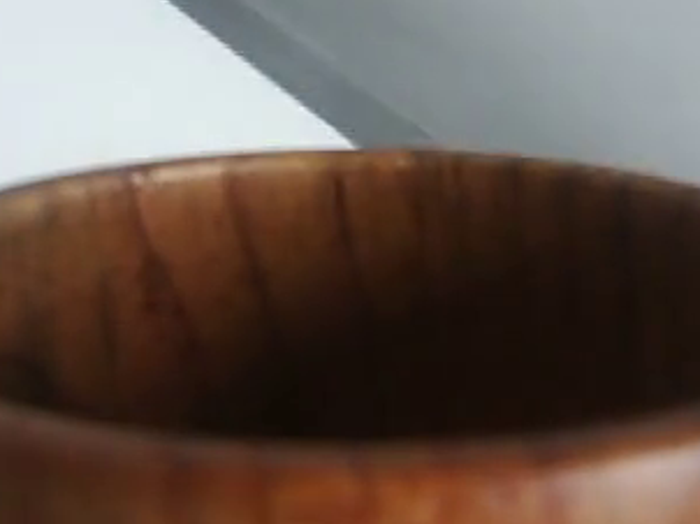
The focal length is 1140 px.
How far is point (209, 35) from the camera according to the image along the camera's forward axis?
41.9 cm

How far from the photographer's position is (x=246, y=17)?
0.457 meters

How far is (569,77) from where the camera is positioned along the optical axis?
42.1 centimetres

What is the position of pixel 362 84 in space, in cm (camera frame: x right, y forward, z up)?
(0.5, 46.6, 7.2)

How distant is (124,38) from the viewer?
0.396 meters

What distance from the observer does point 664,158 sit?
0.419 meters

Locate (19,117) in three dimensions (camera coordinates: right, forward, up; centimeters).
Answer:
(-10.2, 35.6, 4.5)

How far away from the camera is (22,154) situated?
34.8 centimetres

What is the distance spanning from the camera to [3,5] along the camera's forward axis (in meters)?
0.380

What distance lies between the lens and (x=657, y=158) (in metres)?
0.421

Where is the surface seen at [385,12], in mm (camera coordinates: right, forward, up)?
(14, 444, 95)

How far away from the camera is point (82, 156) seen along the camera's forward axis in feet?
1.172

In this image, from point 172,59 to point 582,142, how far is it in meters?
0.154
